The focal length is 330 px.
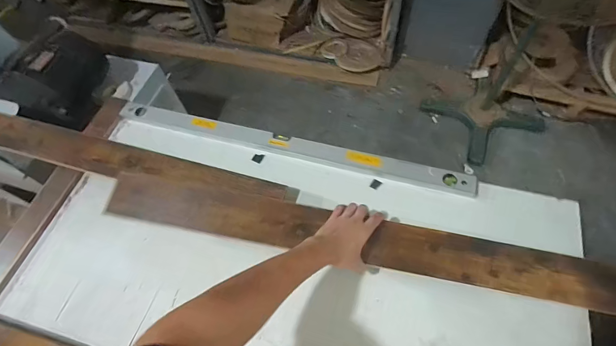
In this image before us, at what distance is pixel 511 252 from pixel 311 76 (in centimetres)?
164.1

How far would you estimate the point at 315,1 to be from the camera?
2.116 metres

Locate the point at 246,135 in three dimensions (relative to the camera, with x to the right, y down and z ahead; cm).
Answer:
(-16.4, -10.2, 89.0)

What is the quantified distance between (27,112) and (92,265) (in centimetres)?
70.9

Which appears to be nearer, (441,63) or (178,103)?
(178,103)

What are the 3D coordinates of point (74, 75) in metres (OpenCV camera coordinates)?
(-0.875, -0.366, 1.244)

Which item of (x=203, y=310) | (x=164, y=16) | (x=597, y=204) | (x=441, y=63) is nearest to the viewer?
(x=203, y=310)

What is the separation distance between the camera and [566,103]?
1759 millimetres

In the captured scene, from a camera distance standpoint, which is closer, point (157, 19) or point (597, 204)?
point (597, 204)

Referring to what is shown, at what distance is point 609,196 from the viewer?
158.4cm

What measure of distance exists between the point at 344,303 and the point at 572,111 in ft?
5.944

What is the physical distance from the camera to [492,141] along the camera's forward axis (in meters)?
1.783

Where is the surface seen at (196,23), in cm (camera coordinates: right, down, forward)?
(-78.2, -105.5, 232.7)

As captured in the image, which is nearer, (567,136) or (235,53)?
(567,136)

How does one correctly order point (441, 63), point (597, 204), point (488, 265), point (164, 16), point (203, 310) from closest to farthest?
1. point (203, 310)
2. point (488, 265)
3. point (597, 204)
4. point (441, 63)
5. point (164, 16)

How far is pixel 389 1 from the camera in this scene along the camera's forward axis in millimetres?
1672

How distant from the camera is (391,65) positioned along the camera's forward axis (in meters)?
1.992

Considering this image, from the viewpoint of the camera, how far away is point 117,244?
78.1 centimetres

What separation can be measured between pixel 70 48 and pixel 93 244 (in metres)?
0.865

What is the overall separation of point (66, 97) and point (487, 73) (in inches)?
79.43

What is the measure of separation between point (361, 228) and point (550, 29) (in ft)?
5.628

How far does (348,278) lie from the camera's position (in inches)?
27.30

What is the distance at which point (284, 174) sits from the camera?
2.914ft
